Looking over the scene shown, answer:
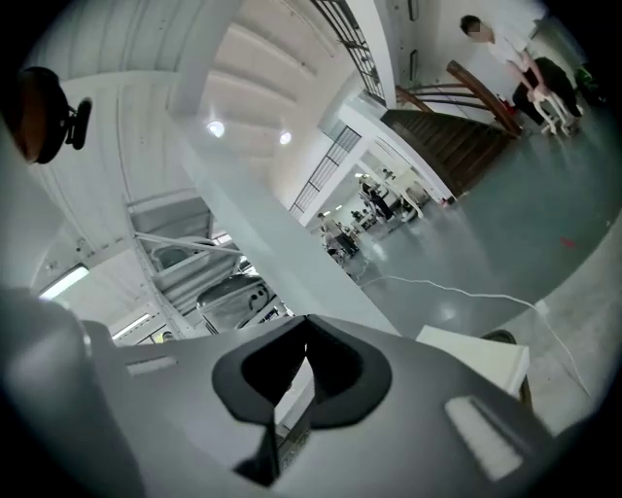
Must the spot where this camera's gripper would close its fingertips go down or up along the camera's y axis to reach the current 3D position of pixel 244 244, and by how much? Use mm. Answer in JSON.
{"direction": "up", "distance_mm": 47}

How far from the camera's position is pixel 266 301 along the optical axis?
2.509ft

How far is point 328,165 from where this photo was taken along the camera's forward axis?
562.3 cm

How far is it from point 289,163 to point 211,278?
575.8 centimetres

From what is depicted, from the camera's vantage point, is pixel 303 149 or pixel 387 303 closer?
pixel 387 303

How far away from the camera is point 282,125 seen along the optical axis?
4008mm

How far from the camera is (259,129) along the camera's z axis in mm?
3560

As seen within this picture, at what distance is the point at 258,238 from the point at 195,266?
1.425ft

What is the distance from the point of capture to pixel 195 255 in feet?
2.142

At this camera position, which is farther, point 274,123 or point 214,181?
point 274,123

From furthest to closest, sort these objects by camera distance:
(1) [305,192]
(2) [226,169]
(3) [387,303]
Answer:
(1) [305,192], (3) [387,303], (2) [226,169]

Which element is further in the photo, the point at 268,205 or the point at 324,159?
the point at 324,159

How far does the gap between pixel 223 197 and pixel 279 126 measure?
4918mm

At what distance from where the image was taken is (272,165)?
16.694 ft

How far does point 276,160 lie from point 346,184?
2.892m

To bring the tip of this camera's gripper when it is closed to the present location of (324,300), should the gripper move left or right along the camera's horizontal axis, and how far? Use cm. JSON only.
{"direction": "right", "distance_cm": 6.7}

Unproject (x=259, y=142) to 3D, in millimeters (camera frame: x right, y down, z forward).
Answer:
(-1531, -3146, 3932)

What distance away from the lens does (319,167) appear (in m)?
5.829

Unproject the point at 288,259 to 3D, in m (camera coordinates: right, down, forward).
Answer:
(-0.086, 0.064, 0.594)

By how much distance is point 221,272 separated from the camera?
103.1 centimetres

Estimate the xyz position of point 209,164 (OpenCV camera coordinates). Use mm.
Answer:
(-541, -426, 652)

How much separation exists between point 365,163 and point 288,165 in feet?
9.928

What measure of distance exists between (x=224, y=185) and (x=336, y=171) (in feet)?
18.888

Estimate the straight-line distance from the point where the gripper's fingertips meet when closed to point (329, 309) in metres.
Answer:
0.505

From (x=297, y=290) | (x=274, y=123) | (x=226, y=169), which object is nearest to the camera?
(x=297, y=290)

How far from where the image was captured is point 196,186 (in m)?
0.756

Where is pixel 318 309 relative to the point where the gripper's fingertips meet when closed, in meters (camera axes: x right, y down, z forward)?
(0.045, 0.224, 0.476)
